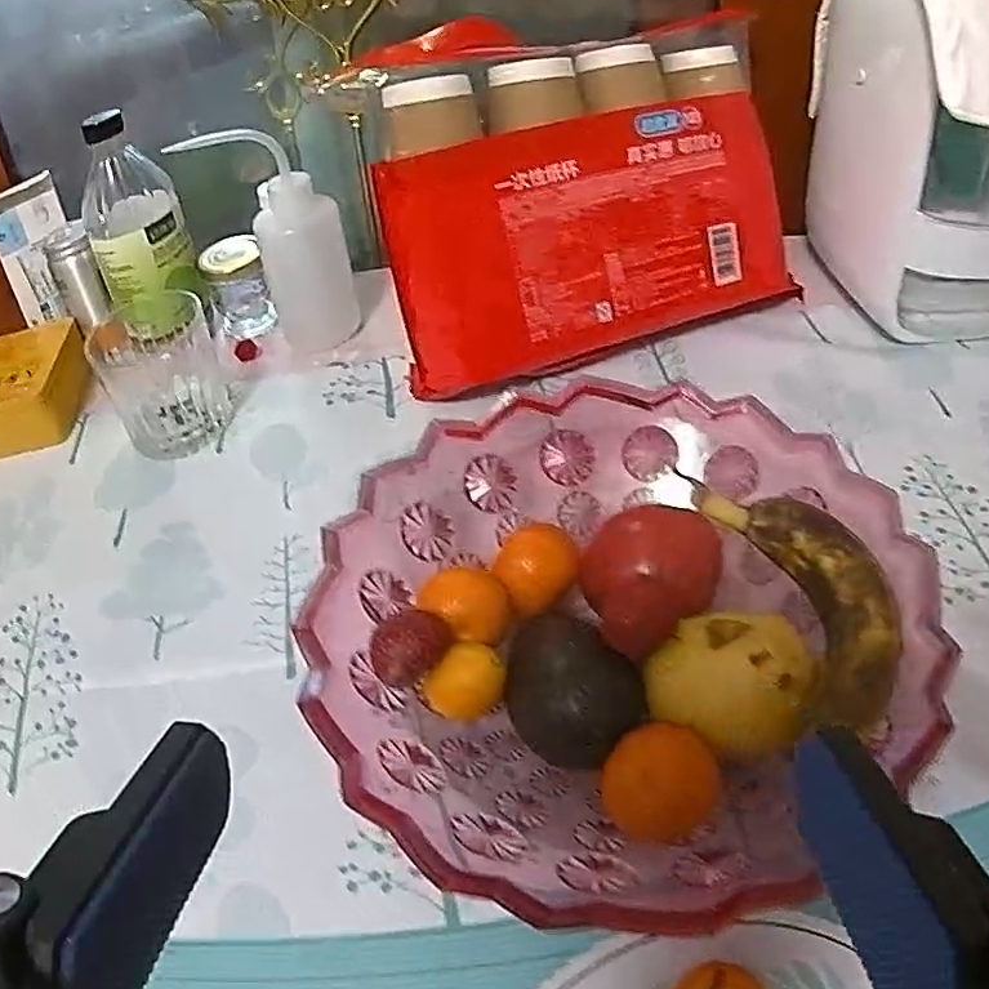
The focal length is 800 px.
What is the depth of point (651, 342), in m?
0.55
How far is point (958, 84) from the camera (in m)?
0.35
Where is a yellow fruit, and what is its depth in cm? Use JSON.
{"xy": [466, 681], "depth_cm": 32.2}
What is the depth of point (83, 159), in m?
0.55
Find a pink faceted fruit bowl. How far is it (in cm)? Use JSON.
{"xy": [488, 820], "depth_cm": 29.1}
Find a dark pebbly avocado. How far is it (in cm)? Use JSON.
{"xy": [573, 693], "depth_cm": 31.1}
